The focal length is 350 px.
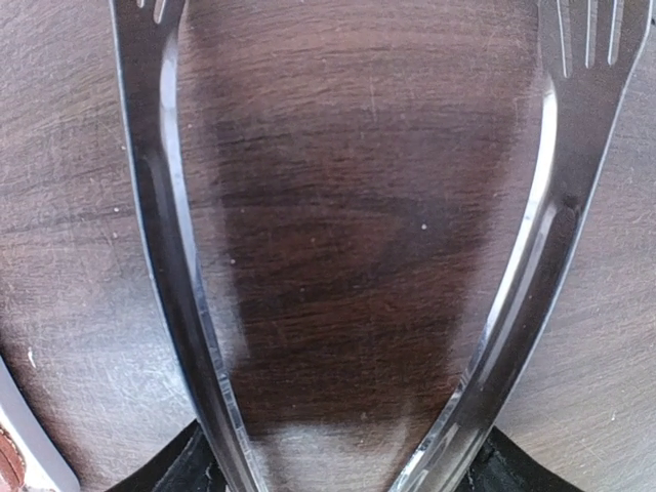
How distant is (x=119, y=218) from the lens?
0.081 metres

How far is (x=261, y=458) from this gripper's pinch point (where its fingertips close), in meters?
0.029

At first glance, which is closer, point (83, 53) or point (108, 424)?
point (83, 53)

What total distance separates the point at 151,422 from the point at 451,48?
0.462ft

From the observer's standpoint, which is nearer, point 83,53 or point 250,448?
point 83,53

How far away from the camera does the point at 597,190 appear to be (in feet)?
0.261

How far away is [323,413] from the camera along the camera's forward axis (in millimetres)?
92

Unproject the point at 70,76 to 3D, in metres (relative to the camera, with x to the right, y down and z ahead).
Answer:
(-0.077, -0.049, 0.073)

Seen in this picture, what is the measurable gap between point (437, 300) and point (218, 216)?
5.8 centimetres

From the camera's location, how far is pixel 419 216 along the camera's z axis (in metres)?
0.081

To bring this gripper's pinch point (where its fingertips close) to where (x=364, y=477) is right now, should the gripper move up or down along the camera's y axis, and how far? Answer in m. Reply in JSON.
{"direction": "down", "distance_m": 0.022}

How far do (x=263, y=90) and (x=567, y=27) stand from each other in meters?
0.088

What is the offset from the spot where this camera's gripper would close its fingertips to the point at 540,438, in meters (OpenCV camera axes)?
(0.072, 0.015, 0.003)

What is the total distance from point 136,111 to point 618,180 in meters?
0.137

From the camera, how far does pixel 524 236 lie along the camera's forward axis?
82mm

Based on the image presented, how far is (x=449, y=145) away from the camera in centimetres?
7.8

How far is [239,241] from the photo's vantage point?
82 millimetres

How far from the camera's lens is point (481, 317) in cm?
8.6

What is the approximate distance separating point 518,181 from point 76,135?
0.121 meters

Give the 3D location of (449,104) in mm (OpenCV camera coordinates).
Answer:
(28, -34, 76)

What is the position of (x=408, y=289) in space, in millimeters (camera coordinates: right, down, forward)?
(19, 11, 85)

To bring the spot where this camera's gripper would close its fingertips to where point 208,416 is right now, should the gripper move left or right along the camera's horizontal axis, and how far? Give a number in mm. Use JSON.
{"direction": "left", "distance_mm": 37}

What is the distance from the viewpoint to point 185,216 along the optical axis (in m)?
0.081

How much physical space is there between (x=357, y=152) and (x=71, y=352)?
4.28 inches
